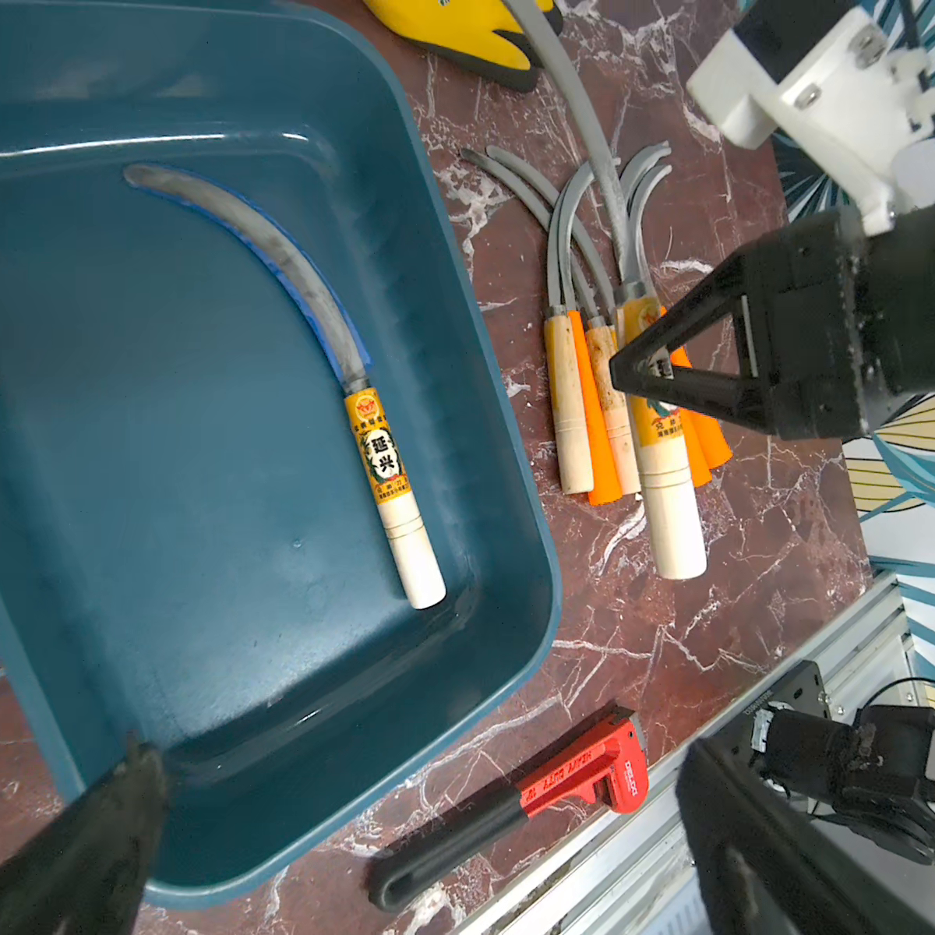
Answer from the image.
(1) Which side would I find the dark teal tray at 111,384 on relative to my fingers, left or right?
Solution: Left.
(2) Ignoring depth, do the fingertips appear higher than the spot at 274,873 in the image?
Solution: Yes.
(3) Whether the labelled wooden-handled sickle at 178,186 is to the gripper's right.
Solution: No.
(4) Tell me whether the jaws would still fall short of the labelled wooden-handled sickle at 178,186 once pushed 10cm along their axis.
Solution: Yes.
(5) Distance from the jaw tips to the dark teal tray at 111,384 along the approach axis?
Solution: About 19.2cm.
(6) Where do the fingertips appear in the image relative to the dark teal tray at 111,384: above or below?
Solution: Below.
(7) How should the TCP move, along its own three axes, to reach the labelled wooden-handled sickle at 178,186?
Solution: Left by 13.3cm, up by 8.7cm, forward by 25.8cm.
